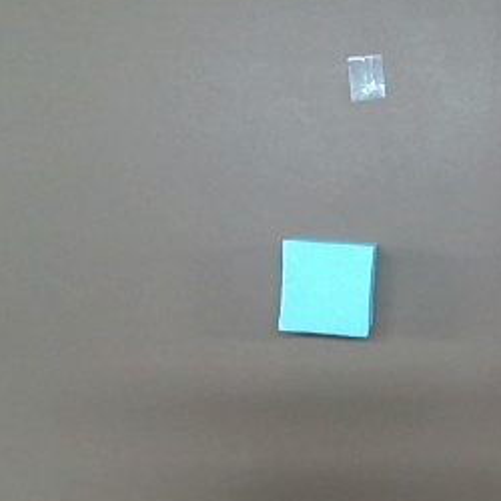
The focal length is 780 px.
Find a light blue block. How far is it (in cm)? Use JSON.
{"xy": [327, 289], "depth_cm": 51.2}
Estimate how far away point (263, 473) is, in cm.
57.9
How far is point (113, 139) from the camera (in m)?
0.552
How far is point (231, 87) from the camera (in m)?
0.544
